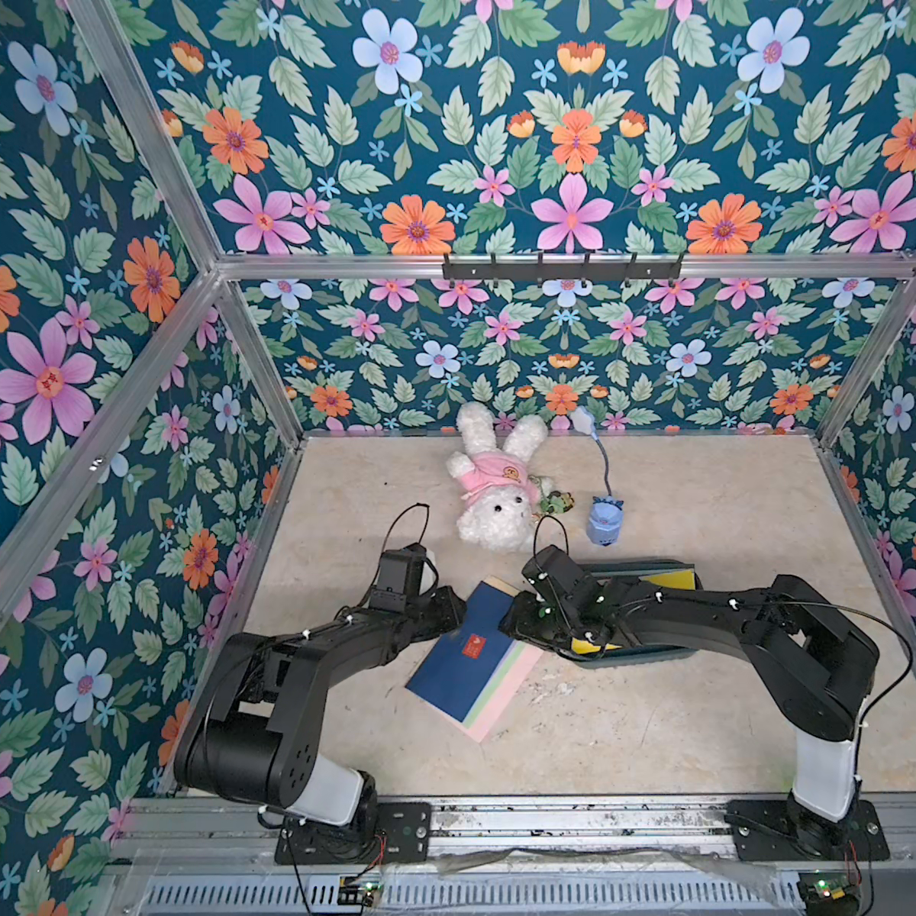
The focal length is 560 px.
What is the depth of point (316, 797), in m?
0.561
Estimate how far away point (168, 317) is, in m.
0.853
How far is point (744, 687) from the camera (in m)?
0.881
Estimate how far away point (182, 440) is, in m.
0.907
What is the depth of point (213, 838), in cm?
76.4
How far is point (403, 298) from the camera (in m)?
1.011
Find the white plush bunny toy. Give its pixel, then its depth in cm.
(499, 494), 99.0 cm
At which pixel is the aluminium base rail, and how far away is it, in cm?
(169, 857), 74.3 cm
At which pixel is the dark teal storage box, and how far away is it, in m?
(633, 573), 0.923 m
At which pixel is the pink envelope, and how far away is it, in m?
(528, 656), 0.910 m
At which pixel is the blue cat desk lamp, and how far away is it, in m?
(605, 517), 0.986 m
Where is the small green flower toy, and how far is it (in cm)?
(560, 503), 108.5 cm
